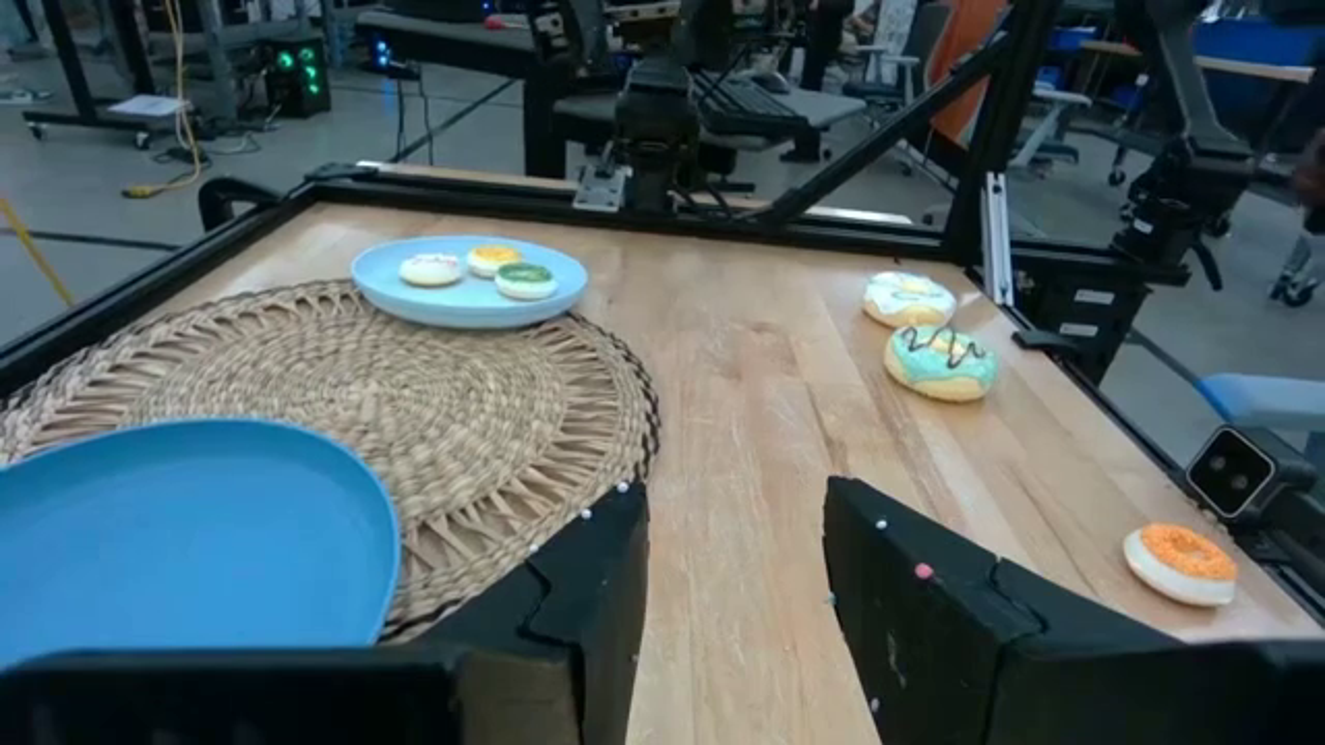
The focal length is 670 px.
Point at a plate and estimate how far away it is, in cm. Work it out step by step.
Pixel: (466, 303)
Opposite edges: (355, 282), (586, 282)
Size in the image = 586 - 355 = 231 px
Physical size ≈ 17.6 cm
Distance from the camera = focal length · physical size / size in the image = 670 · 17.6 / 231 = 51.0 cm
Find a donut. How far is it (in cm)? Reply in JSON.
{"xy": [1181, 561], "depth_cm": 33.8}
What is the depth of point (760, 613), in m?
0.310
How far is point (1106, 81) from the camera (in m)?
4.140
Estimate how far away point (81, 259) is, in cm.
226.3
